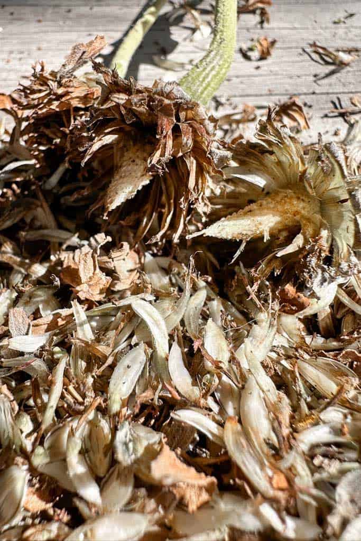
The longest visible dimension of the plant debris on wood near x=258, y=49 is 0.01 m.
The real width of the dried zinnia flower head near x=148, y=154 is roughly 0.04 m.
The dried zinnia flower head near x=148, y=154 appears at a camera distance of 0.17 m.
Taking depth into account, the plant debris on wood near x=258, y=49 and the dried zinnia flower head near x=148, y=154 are 0.08 m apart.
